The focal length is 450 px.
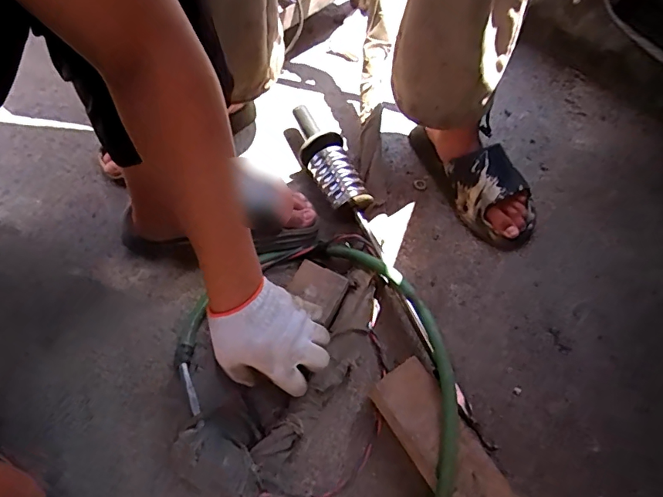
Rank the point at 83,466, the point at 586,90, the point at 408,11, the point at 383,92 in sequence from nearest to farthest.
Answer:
1. the point at 83,466
2. the point at 408,11
3. the point at 383,92
4. the point at 586,90

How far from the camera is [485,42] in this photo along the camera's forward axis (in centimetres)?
51.1

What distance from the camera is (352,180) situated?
0.67 metres

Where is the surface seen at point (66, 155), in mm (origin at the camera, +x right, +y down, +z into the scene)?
(-429, -151, 737)

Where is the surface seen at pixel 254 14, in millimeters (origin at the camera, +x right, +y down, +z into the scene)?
(-93, -284, 550)

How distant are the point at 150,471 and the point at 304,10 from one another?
0.77m

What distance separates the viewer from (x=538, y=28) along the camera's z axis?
3.063 feet

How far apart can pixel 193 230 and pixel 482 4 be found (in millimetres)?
371

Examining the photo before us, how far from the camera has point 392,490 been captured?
51.9cm

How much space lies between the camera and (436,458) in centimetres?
49.0

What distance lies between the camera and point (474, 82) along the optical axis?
1.839 ft

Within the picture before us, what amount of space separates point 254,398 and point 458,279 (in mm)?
330

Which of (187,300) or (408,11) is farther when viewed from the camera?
(187,300)

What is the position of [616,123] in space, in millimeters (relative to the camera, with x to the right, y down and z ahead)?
(531, -234, 847)

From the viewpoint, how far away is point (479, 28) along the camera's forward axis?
0.50 meters

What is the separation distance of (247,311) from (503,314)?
1.224 ft

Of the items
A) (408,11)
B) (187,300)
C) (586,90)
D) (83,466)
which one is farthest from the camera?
(586,90)

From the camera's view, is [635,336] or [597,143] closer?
[635,336]

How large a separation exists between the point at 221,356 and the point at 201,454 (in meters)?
0.11

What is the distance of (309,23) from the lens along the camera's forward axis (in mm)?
958

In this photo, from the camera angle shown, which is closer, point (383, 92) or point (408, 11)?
point (408, 11)

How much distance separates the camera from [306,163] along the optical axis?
28.13 inches

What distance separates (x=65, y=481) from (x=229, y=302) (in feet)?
0.87
